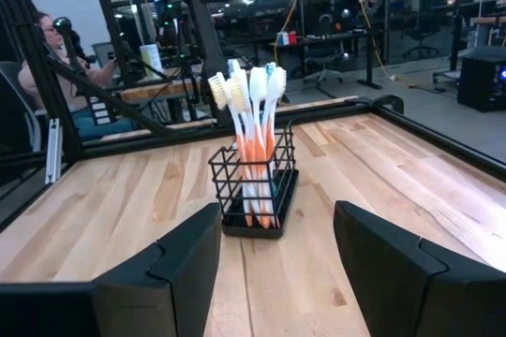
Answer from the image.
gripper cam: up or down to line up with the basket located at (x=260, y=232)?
down
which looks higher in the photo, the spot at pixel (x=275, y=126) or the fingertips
the spot at pixel (x=275, y=126)
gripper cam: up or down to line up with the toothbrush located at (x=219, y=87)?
up
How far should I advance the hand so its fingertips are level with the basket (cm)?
roughly 21.4 cm
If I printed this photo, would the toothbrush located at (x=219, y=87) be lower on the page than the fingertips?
no
